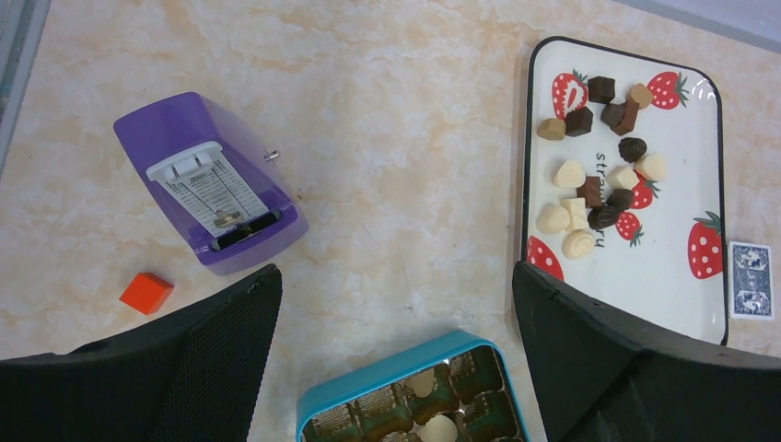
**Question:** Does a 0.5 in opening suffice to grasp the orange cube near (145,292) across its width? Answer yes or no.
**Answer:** No

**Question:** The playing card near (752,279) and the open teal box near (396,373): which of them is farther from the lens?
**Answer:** The playing card

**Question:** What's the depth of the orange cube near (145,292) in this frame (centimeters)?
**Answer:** 31.5 cm

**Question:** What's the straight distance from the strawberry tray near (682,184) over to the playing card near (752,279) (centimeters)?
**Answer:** 13.6 cm

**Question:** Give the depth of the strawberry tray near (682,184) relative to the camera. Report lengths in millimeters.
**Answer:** 475 mm

